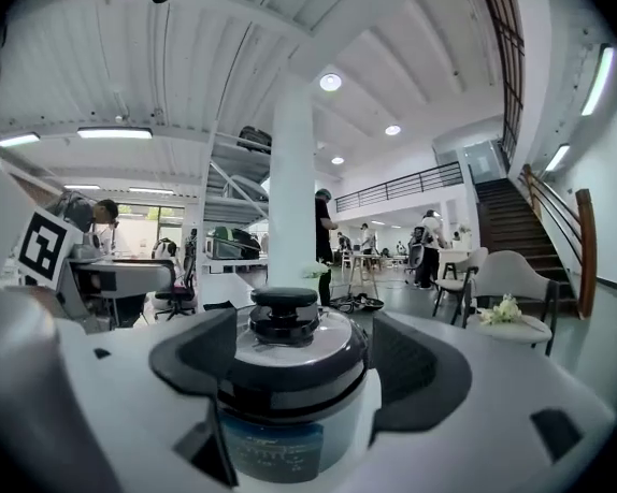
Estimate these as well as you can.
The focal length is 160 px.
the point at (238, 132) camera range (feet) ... 6.7
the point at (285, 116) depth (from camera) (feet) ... 3.1
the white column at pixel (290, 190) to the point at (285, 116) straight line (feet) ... 1.9
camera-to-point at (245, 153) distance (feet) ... 3.6
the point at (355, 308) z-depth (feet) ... 6.8
